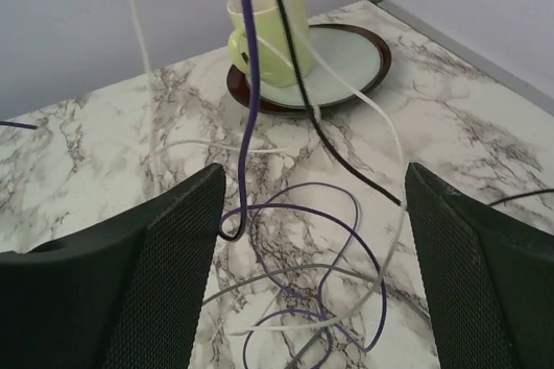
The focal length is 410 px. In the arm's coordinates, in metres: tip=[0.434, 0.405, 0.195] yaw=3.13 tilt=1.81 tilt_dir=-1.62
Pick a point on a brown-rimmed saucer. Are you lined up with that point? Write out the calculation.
Brown-rimmed saucer: pixel (346, 60)
Going straight down, the gripper lands: below the image
Error right in the image ≈ 0.015 m
Error up in the image ≈ 0.344 m
Image right, in the arm's axes = (cos(yaw), sin(yaw)) = (cos(3.13), sin(3.13)) = (-1.000, 0.012)
Image up, in the arm's axes = (-sin(yaw), cos(yaw)) = (-0.012, -1.000)
Move = error right · image right + error up · image up = 0.015 · (-1.000, 0.012) + 0.344 · (-0.012, -1.000) = (-0.019, -0.344) m
Target = tip + move = (0.434, 0.405) + (-0.019, -0.344) = (0.415, 0.061) m
Distance to move = √((-0.019)² + (-0.344)²) = 0.345 m
Lined up (within 0.02 m)? 0.345 ≥ 0.02, so no
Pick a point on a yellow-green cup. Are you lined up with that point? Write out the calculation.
Yellow-green cup: pixel (263, 14)
Going straight down, the gripper lands: below the image
Error right in the image ≈ -0.061 m
Error up in the image ≈ 0.289 m
Image right, in the arm's axes = (cos(yaw), sin(yaw)) = (cos(3.13), sin(3.13)) = (-1.000, 0.012)
Image up, in the arm's axes = (-sin(yaw), cos(yaw)) = (-0.012, -1.000)
Move = error right · image right + error up · image up = -0.061 · (-1.000, 0.012) + 0.289 · (-0.012, -1.000) = (0.058, -0.290) m
Target = tip + move = (0.434, 0.405) + (0.058, -0.290) = (0.492, 0.115) m
Distance to move = √(0.058² + (-0.290)²) = 0.296 m
Lined up (within 0.02 m)? 0.296 ≥ 0.02, so no
